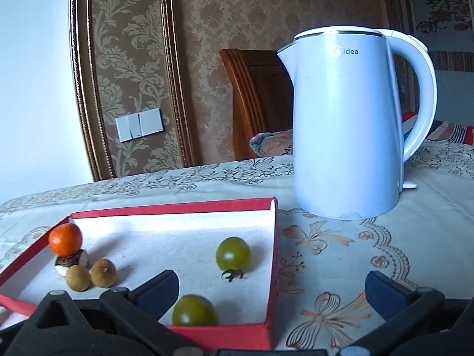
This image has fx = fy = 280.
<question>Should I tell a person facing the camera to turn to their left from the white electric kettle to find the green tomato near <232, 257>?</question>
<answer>no</answer>
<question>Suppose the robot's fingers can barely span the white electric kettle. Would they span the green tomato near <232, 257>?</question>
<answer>yes</answer>
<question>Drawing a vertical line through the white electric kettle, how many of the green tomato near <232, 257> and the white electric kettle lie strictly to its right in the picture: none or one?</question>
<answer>none</answer>
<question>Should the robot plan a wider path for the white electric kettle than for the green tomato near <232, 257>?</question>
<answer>yes</answer>
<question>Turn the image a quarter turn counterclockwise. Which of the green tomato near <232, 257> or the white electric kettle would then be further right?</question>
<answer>the green tomato</answer>
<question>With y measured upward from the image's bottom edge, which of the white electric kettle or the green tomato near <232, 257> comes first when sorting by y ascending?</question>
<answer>the green tomato</answer>
